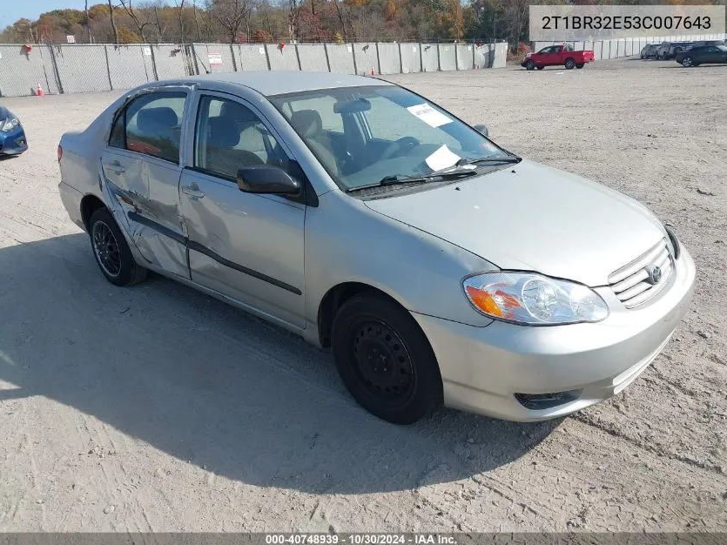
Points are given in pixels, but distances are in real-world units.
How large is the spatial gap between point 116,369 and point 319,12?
69.9 metres

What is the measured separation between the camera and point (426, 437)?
3.06 meters

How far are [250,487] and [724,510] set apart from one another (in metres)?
2.04

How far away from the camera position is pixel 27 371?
12.7 ft

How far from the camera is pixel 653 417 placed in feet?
10.1

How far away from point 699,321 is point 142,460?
3520 mm

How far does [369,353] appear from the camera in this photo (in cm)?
314

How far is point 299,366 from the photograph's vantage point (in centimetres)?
377

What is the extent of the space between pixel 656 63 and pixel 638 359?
4638cm

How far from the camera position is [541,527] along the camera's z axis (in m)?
2.48

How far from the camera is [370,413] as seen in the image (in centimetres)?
327

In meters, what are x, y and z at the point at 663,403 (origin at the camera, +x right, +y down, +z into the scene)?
(1.59, 0.69, 3.18)

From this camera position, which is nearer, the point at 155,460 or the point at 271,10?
the point at 155,460

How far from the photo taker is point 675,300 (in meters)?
2.97

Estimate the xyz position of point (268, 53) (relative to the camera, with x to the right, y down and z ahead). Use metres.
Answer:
(-5.95, -13.72, 37.70)

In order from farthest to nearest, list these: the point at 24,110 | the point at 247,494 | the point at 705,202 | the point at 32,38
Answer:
1. the point at 32,38
2. the point at 24,110
3. the point at 705,202
4. the point at 247,494

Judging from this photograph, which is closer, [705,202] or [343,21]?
[705,202]

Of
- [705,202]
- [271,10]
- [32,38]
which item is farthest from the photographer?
[271,10]

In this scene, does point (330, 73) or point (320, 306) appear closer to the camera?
point (320, 306)

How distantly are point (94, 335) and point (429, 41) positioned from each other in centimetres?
7145

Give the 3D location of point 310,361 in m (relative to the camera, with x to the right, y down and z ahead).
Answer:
(-0.34, 0.57, 3.83)

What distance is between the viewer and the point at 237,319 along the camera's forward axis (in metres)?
4.42

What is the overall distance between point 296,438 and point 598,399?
149 centimetres
